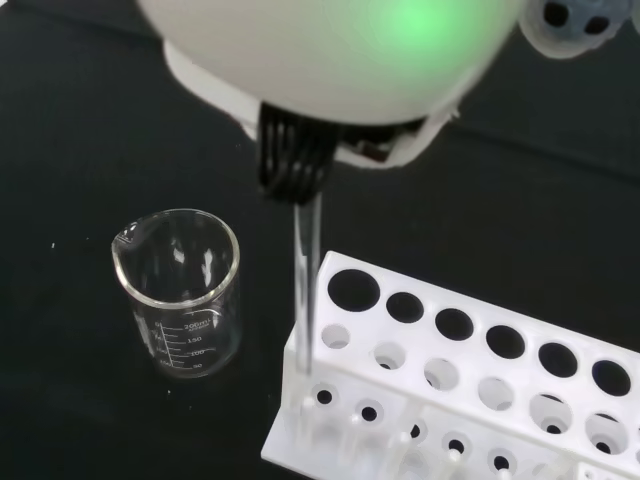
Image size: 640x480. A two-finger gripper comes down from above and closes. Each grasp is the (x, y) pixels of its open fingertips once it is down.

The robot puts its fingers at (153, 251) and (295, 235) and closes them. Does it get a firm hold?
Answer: No

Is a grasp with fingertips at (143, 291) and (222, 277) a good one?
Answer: No

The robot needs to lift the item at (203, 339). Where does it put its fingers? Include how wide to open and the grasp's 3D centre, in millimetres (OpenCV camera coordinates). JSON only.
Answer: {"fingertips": [[104, 301], [257, 268]], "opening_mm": 90, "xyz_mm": [-83, 26, 366]}

